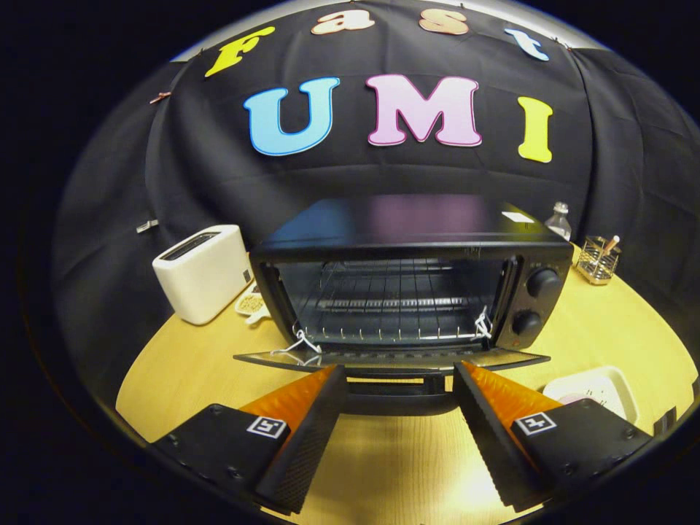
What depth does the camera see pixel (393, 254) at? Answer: 202 millimetres
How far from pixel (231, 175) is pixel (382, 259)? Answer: 756 millimetres
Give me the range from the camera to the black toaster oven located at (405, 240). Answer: 204 millimetres
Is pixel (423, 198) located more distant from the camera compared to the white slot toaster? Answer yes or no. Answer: no
